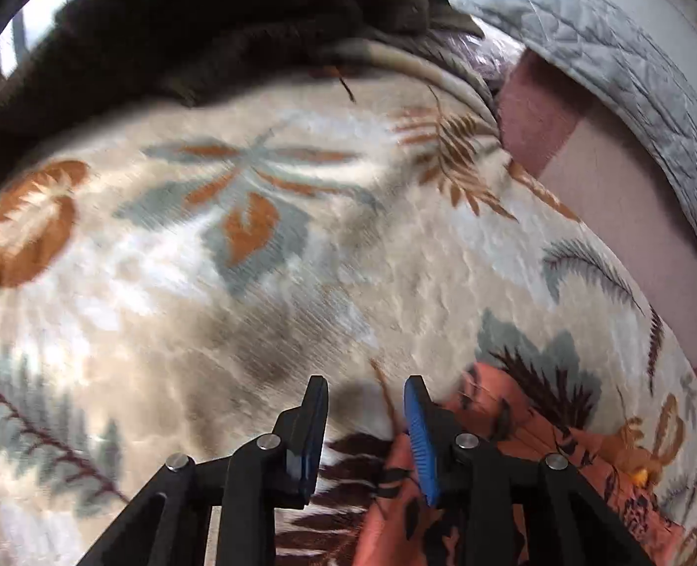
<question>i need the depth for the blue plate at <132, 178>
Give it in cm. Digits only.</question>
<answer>Can't see any blue plate</answer>
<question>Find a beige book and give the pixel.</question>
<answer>No beige book visible</answer>
